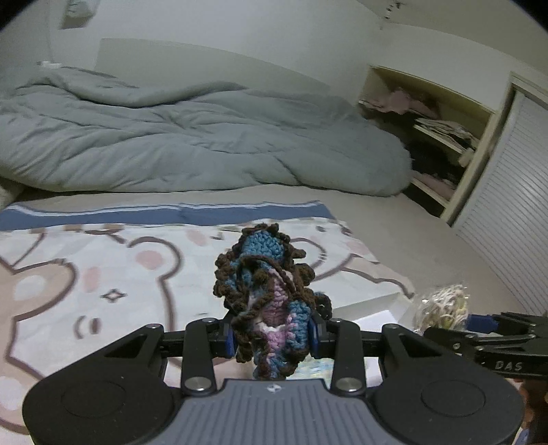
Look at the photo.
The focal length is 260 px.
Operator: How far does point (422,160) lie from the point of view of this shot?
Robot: Depth: 119.6 centimetres.
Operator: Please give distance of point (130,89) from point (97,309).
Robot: Estimated: 81.5 centimetres.
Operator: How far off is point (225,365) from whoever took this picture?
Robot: It's 29.9 centimetres away.
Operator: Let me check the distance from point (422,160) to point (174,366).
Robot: About 147.5 centimetres apart.
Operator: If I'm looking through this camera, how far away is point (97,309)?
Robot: About 28.5 centimetres.
